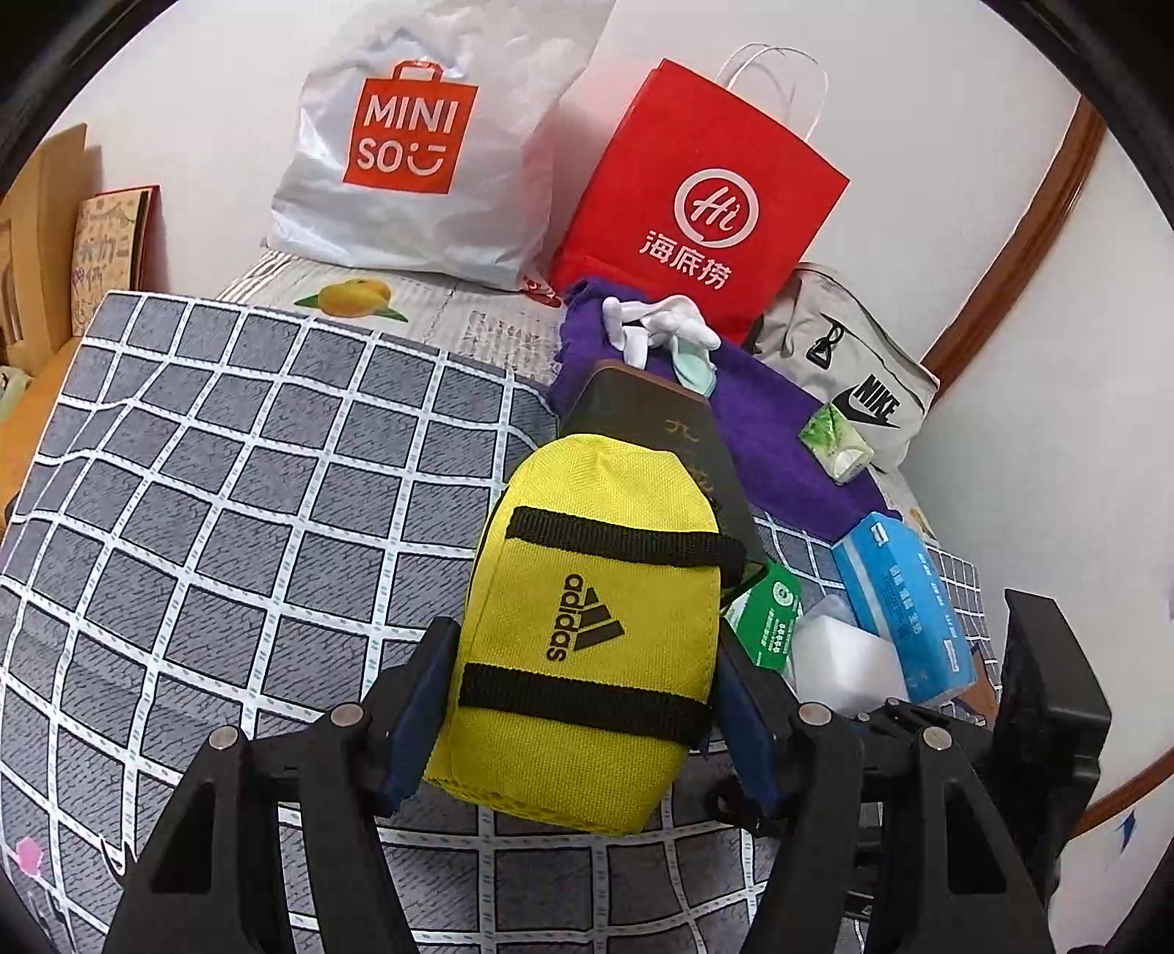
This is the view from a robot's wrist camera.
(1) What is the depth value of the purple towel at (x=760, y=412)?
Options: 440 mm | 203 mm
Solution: 440 mm
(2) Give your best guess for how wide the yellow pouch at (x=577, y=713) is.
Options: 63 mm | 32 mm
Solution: 63 mm
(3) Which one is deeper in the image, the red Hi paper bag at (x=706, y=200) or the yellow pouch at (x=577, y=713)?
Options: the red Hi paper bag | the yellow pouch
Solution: the red Hi paper bag
